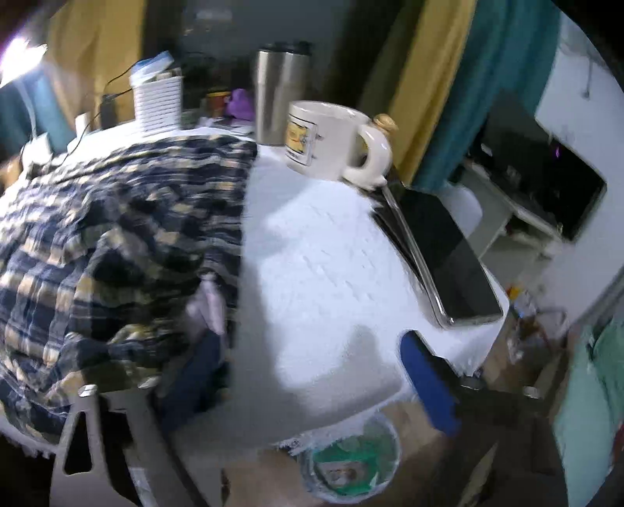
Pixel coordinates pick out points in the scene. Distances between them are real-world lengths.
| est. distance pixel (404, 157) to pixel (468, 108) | 10.6 inches |
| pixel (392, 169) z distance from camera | 10.2 inches |
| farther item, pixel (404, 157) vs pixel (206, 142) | Pixel (404, 157) |
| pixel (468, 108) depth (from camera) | 17.6 inches |
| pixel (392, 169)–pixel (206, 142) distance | 9.0 inches |
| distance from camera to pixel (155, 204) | 5.6 inches |
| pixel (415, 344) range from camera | 3.8 inches |
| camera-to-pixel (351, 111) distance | 10.8 inches |
